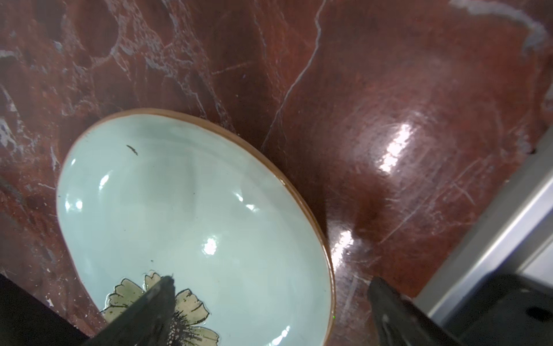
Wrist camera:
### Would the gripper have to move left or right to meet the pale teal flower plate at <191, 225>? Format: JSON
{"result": "left"}

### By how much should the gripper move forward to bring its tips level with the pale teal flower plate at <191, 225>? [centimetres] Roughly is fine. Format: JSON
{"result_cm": 4}

